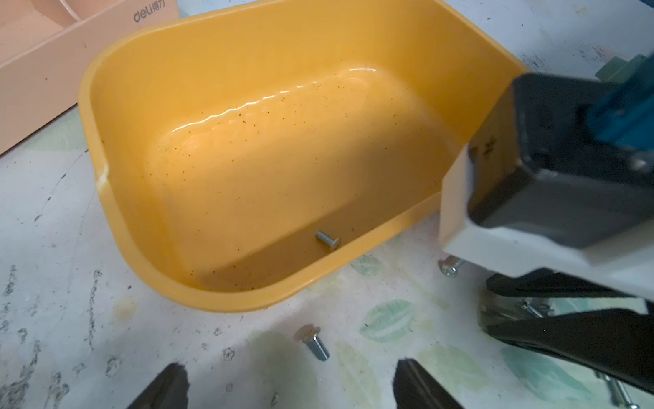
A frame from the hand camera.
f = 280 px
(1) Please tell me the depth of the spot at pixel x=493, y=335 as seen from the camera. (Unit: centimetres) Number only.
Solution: 17.5
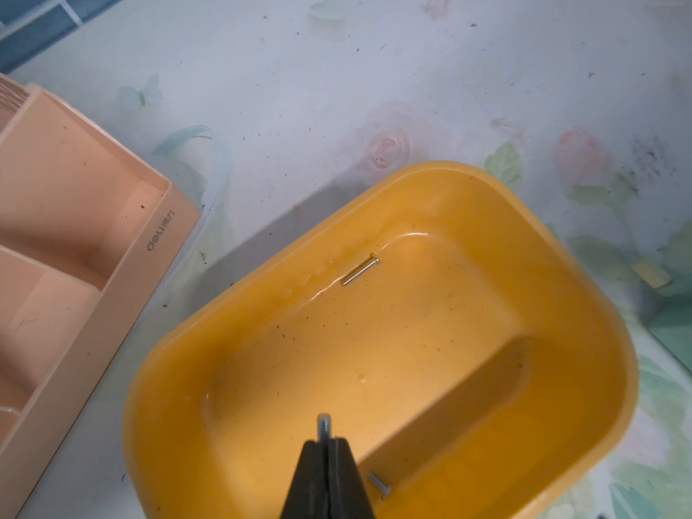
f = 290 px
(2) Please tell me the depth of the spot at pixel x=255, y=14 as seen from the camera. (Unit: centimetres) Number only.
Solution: 30.0
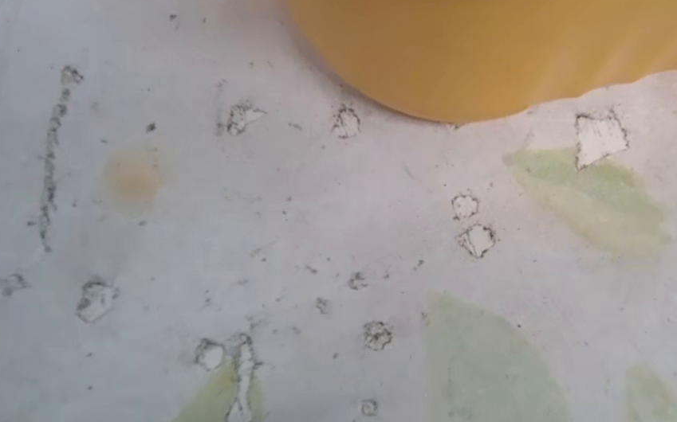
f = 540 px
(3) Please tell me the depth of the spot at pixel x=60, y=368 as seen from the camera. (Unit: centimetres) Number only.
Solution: 12.2
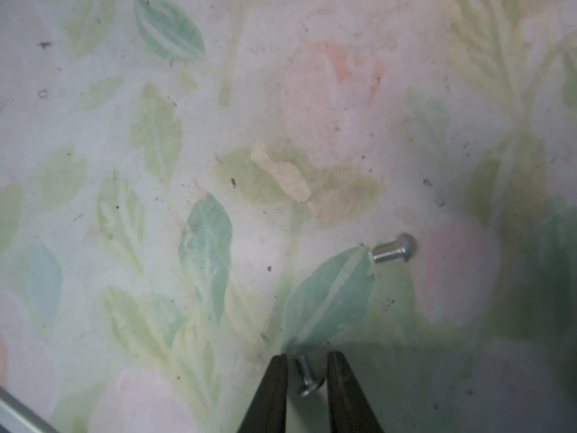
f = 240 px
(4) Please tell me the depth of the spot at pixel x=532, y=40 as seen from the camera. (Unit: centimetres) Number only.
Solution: 8.8
